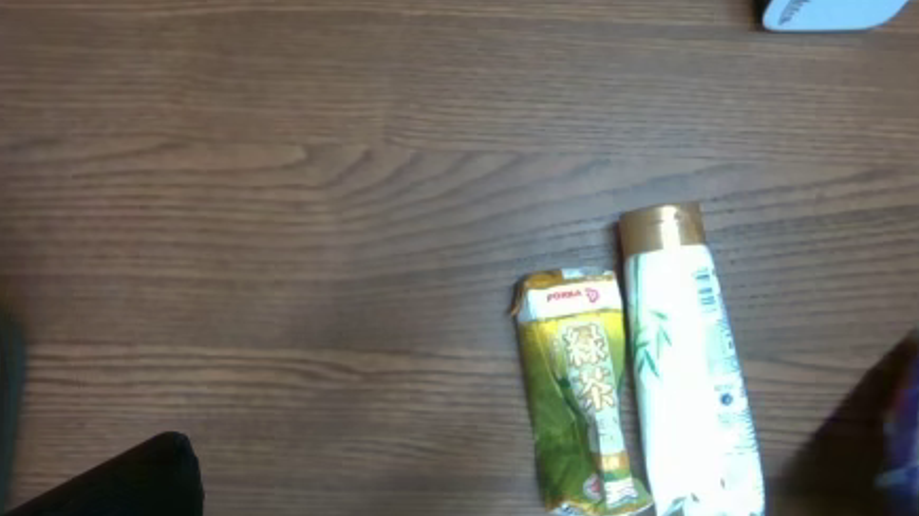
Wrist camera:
> How far forward of the tool tip is the green packet at pixel (x=571, y=303), along the tool axis?
a) 25 centimetres
b) 45 centimetres
a
> Does reaching the green packet at pixel (x=571, y=303) mean moving the hand left or right?
a) right
b) left
a
